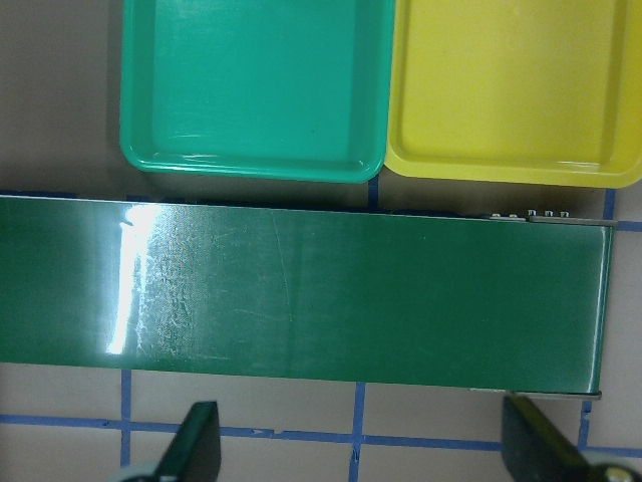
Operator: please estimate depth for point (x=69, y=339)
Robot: 421mm.
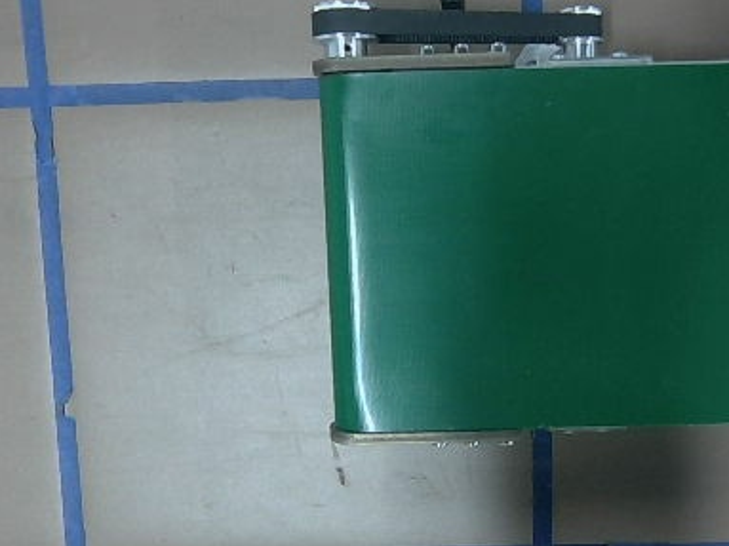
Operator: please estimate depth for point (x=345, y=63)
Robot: 353mm.
